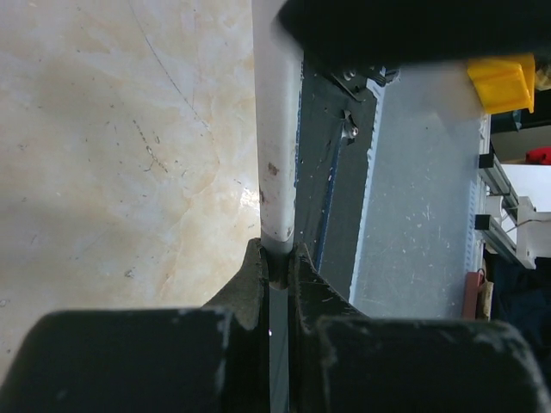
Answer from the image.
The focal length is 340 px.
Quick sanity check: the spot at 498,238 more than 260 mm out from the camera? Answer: yes
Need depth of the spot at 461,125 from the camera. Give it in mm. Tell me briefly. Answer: Depth: 575 mm.
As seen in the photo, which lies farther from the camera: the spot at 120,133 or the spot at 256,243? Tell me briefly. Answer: The spot at 120,133 is further away.
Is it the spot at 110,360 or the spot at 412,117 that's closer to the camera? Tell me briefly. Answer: I'd say the spot at 110,360.
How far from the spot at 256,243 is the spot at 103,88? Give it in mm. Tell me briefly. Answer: Best guess: 112 mm.
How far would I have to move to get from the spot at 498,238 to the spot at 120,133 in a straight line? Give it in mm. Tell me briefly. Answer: ~693 mm
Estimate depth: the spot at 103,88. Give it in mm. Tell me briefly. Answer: Roughly 166 mm.
